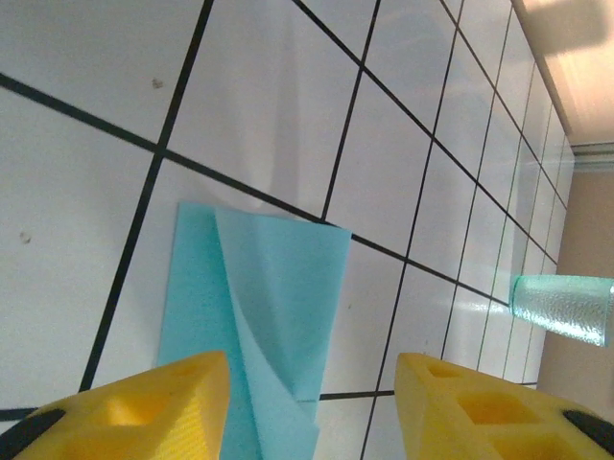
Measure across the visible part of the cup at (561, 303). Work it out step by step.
Physical size ≈ 6.9 cm
Edge pixels: (558, 334), (565, 275)
Size in pixels = √((565 - 558)² + (334 - 275)²) = 59 px
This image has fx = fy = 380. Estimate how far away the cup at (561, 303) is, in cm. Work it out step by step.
Distance from the camera = focal length × physical size / size in pixels = 380 × 6.9 / 59 = 44.4 cm
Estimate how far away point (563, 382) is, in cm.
64.3
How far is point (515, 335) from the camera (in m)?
0.51
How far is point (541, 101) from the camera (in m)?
0.50
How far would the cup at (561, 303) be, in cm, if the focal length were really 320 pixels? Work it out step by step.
Distance from the camera = focal length × physical size / size in pixels = 320 × 6.9 / 59 = 37.4 cm
